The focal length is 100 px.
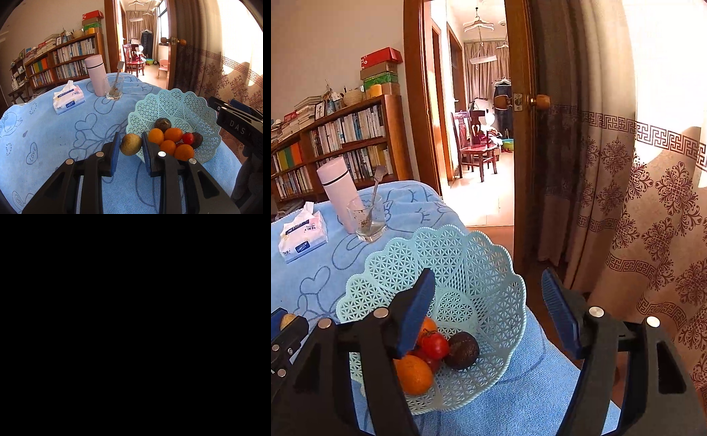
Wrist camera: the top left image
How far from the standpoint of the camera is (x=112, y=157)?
74 millimetres

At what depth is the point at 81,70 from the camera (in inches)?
47.72

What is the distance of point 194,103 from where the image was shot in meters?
0.242

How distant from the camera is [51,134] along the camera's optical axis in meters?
0.239

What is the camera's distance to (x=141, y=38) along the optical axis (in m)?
3.879

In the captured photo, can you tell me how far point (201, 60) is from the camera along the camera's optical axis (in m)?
0.595

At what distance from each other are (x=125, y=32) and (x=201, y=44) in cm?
412.8

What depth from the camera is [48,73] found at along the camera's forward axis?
120.0 centimetres

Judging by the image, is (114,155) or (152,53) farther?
(152,53)

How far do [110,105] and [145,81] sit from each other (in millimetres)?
2308

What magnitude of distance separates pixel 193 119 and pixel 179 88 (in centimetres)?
87.4

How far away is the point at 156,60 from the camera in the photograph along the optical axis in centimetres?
411.7

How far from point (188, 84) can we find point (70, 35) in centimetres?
155.4

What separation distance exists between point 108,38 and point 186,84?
3.686 ft

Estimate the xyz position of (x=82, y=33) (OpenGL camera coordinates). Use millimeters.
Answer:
(-598, 899, -903)

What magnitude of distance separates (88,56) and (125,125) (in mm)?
1157

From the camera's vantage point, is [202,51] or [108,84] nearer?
[108,84]

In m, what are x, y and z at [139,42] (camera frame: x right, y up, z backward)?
(0.354, 3.011, -4.060)

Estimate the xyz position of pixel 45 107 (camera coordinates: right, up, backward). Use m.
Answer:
(-0.385, 0.000, -0.340)

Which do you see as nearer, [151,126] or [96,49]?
[151,126]

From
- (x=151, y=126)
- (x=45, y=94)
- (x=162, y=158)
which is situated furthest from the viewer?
(x=45, y=94)

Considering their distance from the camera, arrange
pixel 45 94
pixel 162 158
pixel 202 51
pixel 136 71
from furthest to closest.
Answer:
1. pixel 136 71
2. pixel 202 51
3. pixel 45 94
4. pixel 162 158

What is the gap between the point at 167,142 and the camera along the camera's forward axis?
0.183 metres
